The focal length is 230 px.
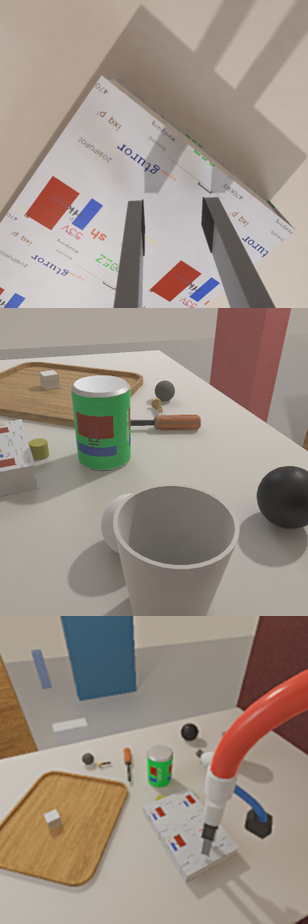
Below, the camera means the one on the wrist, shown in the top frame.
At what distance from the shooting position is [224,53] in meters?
0.14

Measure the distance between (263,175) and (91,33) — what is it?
14.4cm

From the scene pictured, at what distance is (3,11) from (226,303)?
0.27 m

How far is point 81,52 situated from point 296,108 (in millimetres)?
138

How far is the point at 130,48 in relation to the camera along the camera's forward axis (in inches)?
5.40

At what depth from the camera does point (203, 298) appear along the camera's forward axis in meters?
0.16

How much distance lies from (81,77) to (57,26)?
30 mm

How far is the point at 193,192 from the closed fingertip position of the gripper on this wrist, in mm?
18

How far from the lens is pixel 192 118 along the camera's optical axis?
15.1cm

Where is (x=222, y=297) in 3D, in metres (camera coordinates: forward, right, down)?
(0.202, 0.060, 0.125)

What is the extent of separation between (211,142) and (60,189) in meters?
0.10

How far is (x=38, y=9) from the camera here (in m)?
0.13

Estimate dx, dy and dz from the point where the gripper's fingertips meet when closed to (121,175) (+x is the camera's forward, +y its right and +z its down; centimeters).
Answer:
(0.7, -2.8, -1.9)

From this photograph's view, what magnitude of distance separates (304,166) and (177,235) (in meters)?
0.10

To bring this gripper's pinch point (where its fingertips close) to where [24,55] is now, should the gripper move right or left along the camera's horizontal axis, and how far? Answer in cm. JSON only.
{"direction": "left", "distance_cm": 8.7}

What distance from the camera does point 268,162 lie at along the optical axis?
161mm

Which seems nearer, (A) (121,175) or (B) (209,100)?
(A) (121,175)

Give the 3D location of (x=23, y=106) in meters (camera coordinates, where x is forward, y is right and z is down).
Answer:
(0.149, -0.084, -0.030)

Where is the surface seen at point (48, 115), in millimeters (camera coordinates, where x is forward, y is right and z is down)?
(151, -69, -25)

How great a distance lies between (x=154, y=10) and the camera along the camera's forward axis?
0.13m

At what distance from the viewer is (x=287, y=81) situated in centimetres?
14.3

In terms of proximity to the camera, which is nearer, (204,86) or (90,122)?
(90,122)

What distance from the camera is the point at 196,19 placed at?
132 millimetres
